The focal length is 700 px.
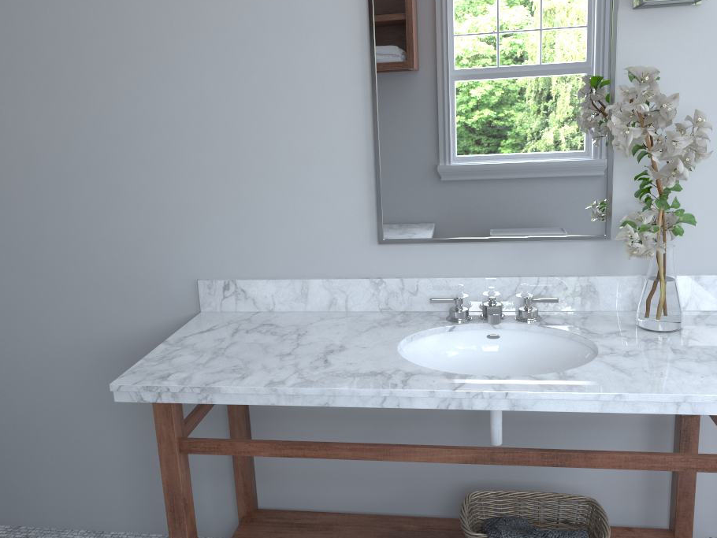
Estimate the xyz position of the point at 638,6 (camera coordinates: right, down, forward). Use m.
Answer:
(0.77, -0.72, 1.93)

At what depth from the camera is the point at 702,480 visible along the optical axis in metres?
2.23

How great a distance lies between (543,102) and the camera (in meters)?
2.01

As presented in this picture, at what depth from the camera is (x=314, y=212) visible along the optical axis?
2224 mm

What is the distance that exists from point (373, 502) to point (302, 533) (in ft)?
0.92

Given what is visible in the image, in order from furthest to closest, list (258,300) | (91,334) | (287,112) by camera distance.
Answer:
(91,334) → (258,300) → (287,112)

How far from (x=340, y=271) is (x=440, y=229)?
0.35m

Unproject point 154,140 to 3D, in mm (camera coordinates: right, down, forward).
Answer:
(-659, -415, 2252)

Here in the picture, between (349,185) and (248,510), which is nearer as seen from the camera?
(349,185)

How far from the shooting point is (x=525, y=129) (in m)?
2.04

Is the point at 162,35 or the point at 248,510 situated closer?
the point at 162,35

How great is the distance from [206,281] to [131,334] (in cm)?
36

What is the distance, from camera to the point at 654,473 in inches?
88.6

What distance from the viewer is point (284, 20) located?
6.89 feet

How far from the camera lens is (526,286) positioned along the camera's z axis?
2.15 meters

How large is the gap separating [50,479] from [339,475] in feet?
3.66

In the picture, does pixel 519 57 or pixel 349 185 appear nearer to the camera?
pixel 519 57

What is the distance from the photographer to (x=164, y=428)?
1798mm

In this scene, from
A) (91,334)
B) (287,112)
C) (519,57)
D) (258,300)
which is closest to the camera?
(519,57)

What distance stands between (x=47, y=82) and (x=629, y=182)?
6.08 feet

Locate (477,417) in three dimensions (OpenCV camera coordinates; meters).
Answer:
(0.39, 0.49, 2.30)

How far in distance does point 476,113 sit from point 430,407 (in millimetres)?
900

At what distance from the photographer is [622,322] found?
6.64 feet
